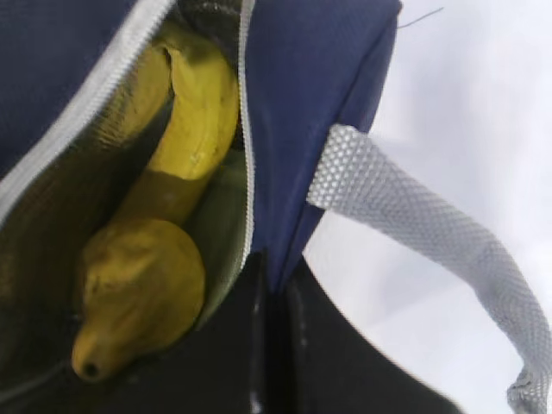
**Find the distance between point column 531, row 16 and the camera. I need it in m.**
0.327 meters

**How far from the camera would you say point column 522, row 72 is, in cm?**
32.3 centimeters

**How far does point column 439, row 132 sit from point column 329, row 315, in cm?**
27.7 centimeters

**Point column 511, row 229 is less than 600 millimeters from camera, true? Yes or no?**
Yes

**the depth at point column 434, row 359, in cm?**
31.4 centimeters

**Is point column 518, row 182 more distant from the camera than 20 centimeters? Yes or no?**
Yes

